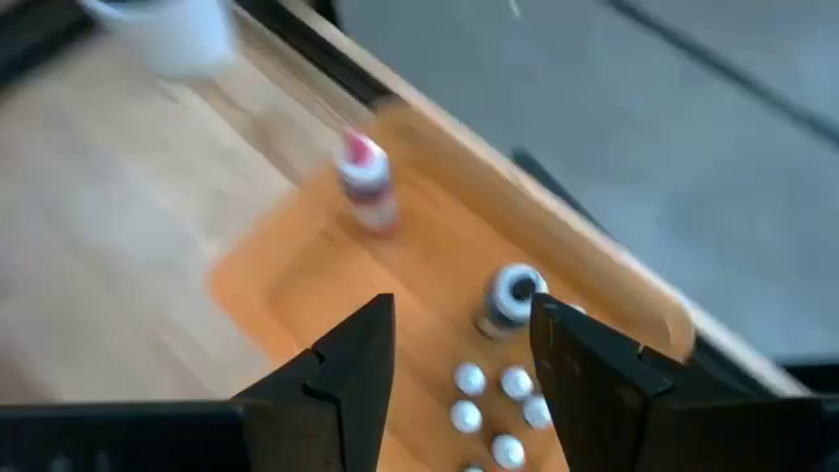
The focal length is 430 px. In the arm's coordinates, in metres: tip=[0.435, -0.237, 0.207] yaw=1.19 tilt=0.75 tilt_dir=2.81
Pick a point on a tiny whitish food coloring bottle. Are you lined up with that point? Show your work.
Tiny whitish food coloring bottle: pixel (362, 161)
Going straight down, the gripper lands at: (455, 369)
Error right in the picture ≈ -0.052 m
Error up in the picture ≈ 0.108 m
Picture right, in the arm's axes = (cos(yaw), sin(yaw)) = (cos(1.19), sin(1.19)) = (0.372, 0.928)
Picture up, in the arm's axes = (-sin(yaw), cos(yaw)) = (-0.928, 0.372)
Move = error right × picture right + error up × picture up = -0.052 × (0.372, 0.928) + 0.108 × (-0.928, 0.372) = (-0.120, -0.008) m
New position = tip + move = (0.435, -0.237) + (-0.120, -0.008) = (0.315, -0.245) m
Distance to move = √((-0.120)² + (-0.008)²) = 0.120 m
Lined up (within 0.02 m)? 0.120 ≥ 0.02, so no
